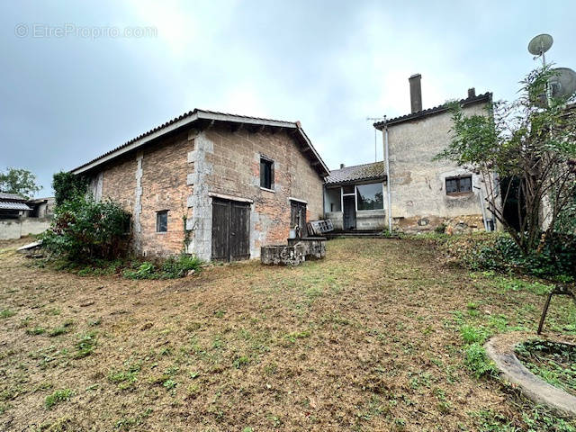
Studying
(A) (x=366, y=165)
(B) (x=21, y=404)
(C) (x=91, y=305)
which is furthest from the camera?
(A) (x=366, y=165)

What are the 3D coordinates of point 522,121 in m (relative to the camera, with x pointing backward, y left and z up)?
(-5.04, -5.16, 2.09)

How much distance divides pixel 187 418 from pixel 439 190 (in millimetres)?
12895

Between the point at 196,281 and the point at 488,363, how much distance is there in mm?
5550

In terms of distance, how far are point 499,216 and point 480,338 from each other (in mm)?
5112

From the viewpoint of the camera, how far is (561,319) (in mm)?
3129

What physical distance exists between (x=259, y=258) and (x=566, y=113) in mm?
8692

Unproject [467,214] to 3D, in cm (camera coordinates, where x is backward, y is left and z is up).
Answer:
(-1061, -831, 6)

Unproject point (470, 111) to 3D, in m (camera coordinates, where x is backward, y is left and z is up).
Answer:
(-10.82, -8.61, 4.95)

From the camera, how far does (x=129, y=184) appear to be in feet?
29.8

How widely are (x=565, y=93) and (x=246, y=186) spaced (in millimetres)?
10752

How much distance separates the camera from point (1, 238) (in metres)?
14.1

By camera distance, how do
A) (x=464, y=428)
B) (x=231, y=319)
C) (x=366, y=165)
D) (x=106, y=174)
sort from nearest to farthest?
(x=464, y=428) < (x=231, y=319) < (x=106, y=174) < (x=366, y=165)

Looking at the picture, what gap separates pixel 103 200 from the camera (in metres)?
10.0

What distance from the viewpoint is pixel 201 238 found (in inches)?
271

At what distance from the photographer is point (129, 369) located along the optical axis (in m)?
2.38

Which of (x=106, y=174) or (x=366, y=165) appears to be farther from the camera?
(x=366, y=165)

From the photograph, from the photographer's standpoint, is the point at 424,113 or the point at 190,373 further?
the point at 424,113

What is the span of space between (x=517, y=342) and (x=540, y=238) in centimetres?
513

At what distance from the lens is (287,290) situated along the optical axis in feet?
14.6

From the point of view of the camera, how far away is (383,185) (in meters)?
12.8

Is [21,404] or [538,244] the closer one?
[21,404]

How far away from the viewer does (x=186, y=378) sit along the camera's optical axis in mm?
2172
